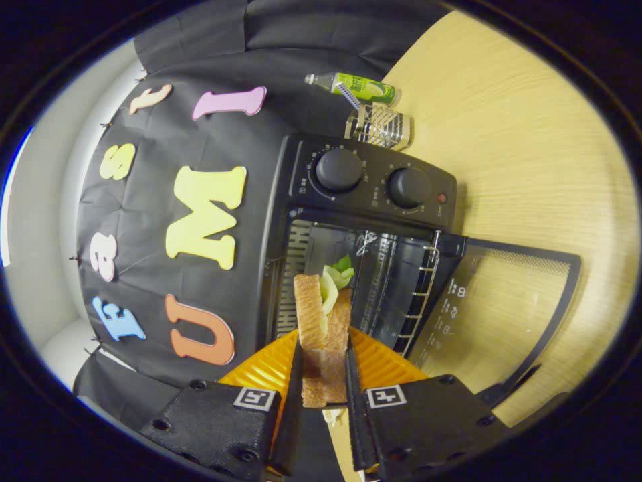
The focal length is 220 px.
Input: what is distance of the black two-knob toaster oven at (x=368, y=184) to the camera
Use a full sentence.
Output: The black two-knob toaster oven at (x=368, y=184) has a depth from the camera of 155 mm.
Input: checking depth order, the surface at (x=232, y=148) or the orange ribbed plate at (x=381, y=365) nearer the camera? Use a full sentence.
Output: Measured from the camera, the closer of the surface at (x=232, y=148) and the orange ribbed plate at (x=381, y=365) is the orange ribbed plate at (x=381, y=365).
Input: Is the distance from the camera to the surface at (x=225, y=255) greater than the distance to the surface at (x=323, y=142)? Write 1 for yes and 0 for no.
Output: 1
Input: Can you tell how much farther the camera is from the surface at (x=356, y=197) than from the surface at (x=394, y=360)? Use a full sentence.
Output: Relative to the surface at (x=394, y=360), the surface at (x=356, y=197) is further back by 65 mm.
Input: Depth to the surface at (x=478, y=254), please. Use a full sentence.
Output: Along the camera's viewing axis, the surface at (x=478, y=254) is 166 mm out.
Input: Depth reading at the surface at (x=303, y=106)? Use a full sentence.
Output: The z-distance from the camera to the surface at (x=303, y=106) is 647 mm.
